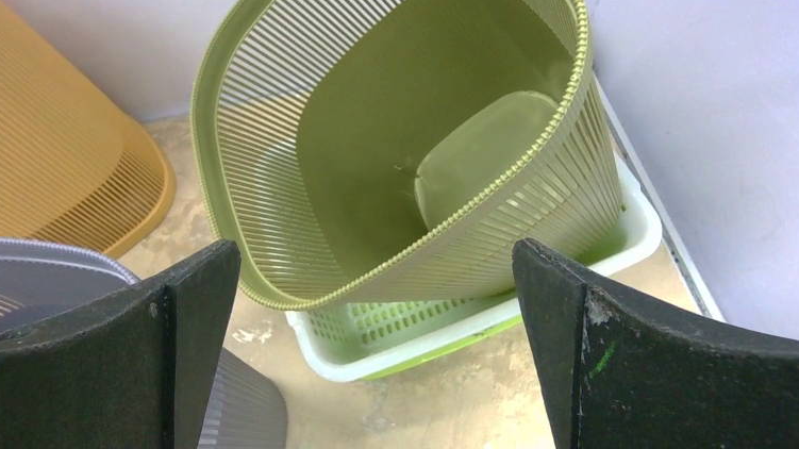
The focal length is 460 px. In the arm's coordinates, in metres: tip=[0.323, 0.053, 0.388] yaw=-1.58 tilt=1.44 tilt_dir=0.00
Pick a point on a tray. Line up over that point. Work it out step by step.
Tray: pixel (473, 327)
Going straight down, the gripper lands at: (427, 404)
Gap right in the image: about 0.047 m
Gap up in the image: about 0.047 m
Image right, in the arm's axes = (cos(yaw), sin(yaw)) = (cos(-1.58), sin(-1.58)) = (-0.009, -1.000)
Image up, in the arm's axes = (-sin(yaw), cos(yaw)) = (1.000, -0.009)
Move = gap right * image right + gap up * image up = 0.047 * (-0.009, -1.000) + 0.047 * (1.000, -0.009) = (0.047, -0.047) m
Target = tip + move = (0.323, 0.053) + (0.047, -0.047) = (0.370, 0.006) m
Distance to move = sqrt(0.047^2 + (-0.047)^2) = 0.066 m
Lined up to begin with (within 0.02 m)? 0.066 >= 0.02, so no
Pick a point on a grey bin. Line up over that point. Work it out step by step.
Grey bin: pixel (16, 279)
Going straight down, the gripper lands at: (427, 404)
Gap right in the image: about -0.246 m
Gap up in the image: about 0.044 m
Image right, in the arm's axes = (cos(yaw), sin(yaw)) = (cos(-1.58), sin(-1.58)) = (-0.009, -1.000)
Image up, in the arm's axes = (-sin(yaw), cos(yaw)) = (1.000, -0.009)
Move = gap right * image right + gap up * image up = -0.246 * (-0.009, -1.000) + 0.044 * (1.000, -0.009) = (0.046, 0.246) m
Target = tip + move = (0.323, 0.053) + (0.046, 0.246) = (0.369, 0.299) m
Distance to move = sqrt(0.046^2 + 0.246^2) = 0.250 m
Lined up to begin with (within 0.02 m)? 0.250 >= 0.02, so no
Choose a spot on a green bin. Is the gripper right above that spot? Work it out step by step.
Green bin: pixel (399, 119)
Going straight down, the gripper lands at: (427, 404)
Gap right in the image: about -0.008 m
Gap up in the image: about 0.266 m
Image right, in the arm's axes = (cos(yaw), sin(yaw)) = (cos(-1.58), sin(-1.58)) = (-0.009, -1.000)
Image up, in the arm's axes = (-sin(yaw), cos(yaw)) = (1.000, -0.009)
Move = gap right * image right + gap up * image up = -0.008 * (-0.009, -1.000) + 0.266 * (1.000, -0.009) = (0.266, 0.006) m
Target = tip + move = (0.323, 0.053) + (0.266, 0.006) = (0.589, 0.059) m
Distance to move = sqrt(0.266^2 + 0.006^2) = 0.266 m
Lined up (within 0.02 m)? 0.266 >= 0.02, so no
